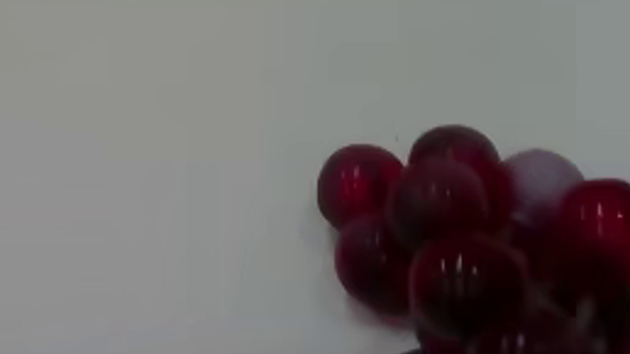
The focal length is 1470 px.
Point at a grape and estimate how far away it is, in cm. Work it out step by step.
Position in the image: (360, 174)
Opposite edges: (332, 225), (374, 148)
Span in pixels = √((374 − 332)² + (225 − 148)²) = 88 px
True span ≈ 1.9 cm
Depth = focal length × true span / span in pixels = 1470 × 1.9 / 88 = 31.7 cm
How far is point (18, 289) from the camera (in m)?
0.331
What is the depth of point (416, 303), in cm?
26.4
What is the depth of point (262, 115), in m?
0.357
